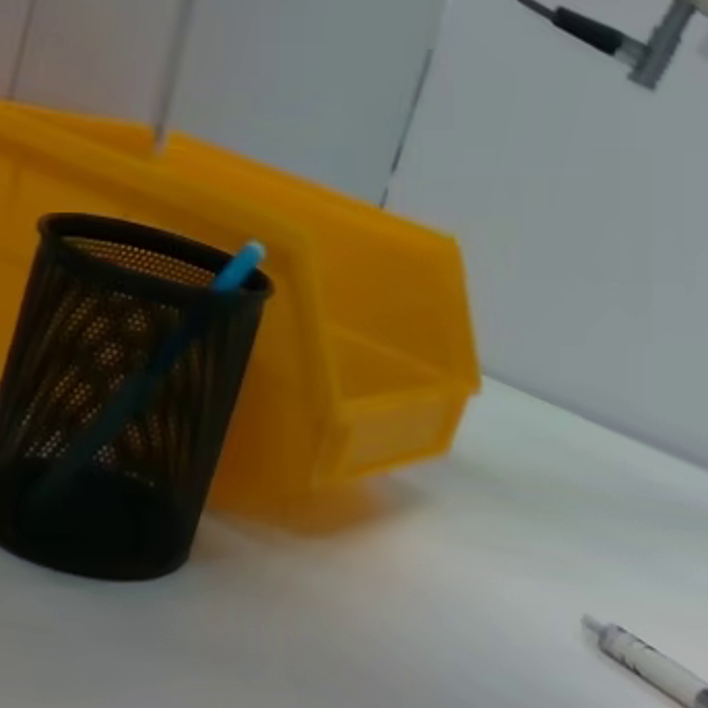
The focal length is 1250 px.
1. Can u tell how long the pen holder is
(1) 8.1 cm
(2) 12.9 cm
2
